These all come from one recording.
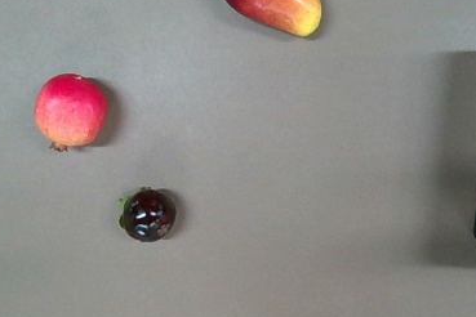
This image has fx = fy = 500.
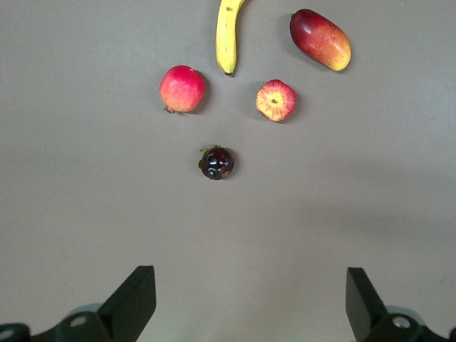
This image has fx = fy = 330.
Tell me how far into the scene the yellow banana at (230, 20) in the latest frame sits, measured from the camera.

546 mm.

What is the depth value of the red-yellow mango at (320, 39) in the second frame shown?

526 mm.

